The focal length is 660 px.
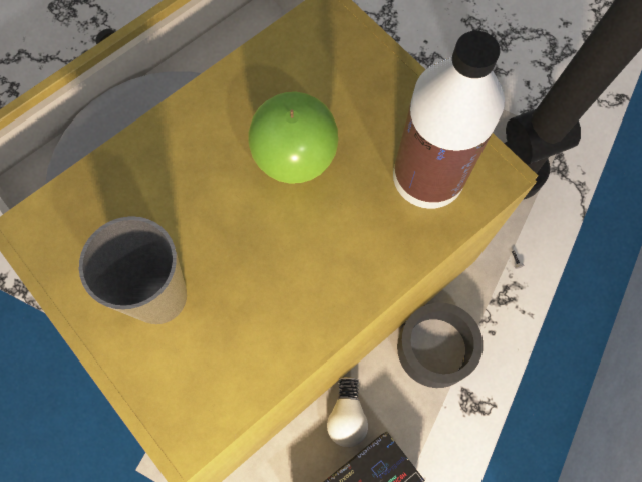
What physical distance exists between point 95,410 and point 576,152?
1.221m

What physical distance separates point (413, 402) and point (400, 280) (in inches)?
10.82

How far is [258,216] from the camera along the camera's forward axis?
0.633 m

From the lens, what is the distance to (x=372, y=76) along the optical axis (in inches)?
26.94

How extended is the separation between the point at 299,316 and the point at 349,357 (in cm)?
13.4

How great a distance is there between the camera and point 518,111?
966mm

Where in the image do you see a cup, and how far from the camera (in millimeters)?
[133,270], 589 millimeters

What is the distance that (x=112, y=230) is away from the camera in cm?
52.3

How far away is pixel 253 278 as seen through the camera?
61.3cm

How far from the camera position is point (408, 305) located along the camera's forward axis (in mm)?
721

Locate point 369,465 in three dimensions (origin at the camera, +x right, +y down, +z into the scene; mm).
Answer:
(54, 247, 735)

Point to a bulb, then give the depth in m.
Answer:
(347, 415), 0.779 m

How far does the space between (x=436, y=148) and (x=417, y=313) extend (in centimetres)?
33.5

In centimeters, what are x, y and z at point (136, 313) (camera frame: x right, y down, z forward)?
(-14.5, 5.7, 52.0)

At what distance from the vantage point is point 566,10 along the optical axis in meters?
1.024

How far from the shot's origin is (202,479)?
0.625 meters

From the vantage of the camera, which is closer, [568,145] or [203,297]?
[203,297]

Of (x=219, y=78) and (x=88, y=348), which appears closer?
(x=88, y=348)

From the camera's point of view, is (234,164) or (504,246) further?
(504,246)

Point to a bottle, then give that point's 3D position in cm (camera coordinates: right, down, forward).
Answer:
(449, 123), at (9.6, -8.7, 49.6)
